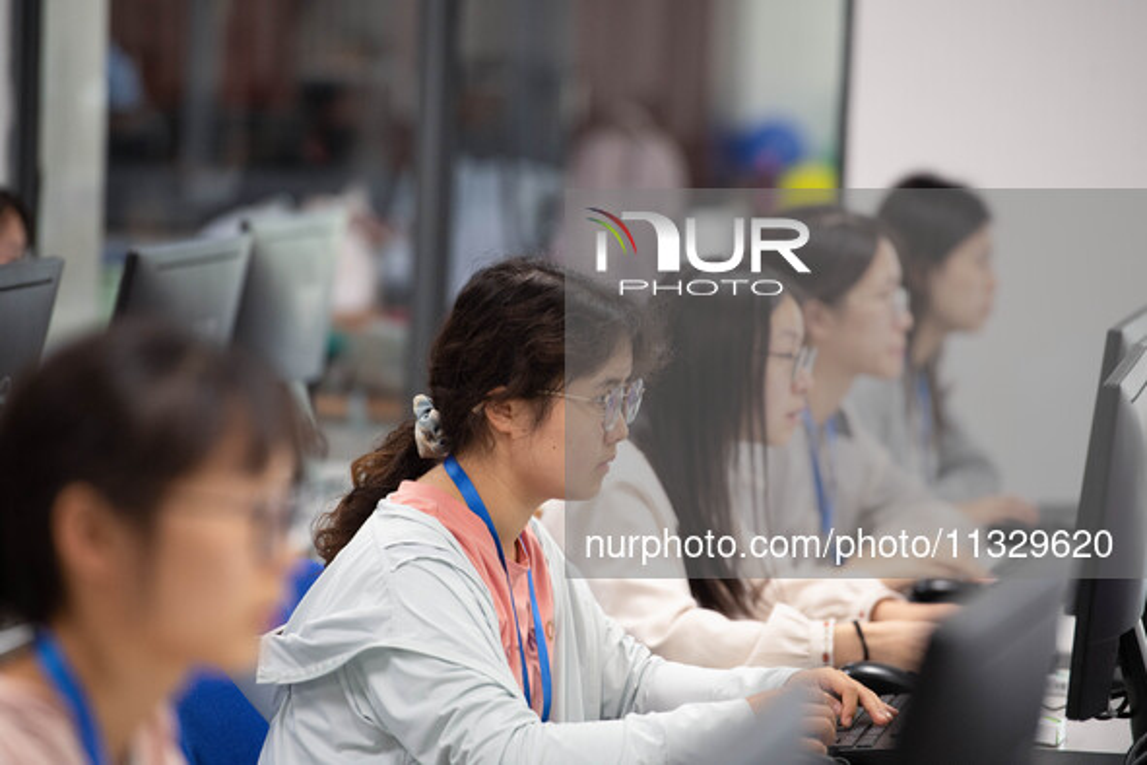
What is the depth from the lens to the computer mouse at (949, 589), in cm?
432.9
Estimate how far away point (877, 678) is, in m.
3.369
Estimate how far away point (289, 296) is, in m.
5.616
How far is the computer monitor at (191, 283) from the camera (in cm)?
479.4
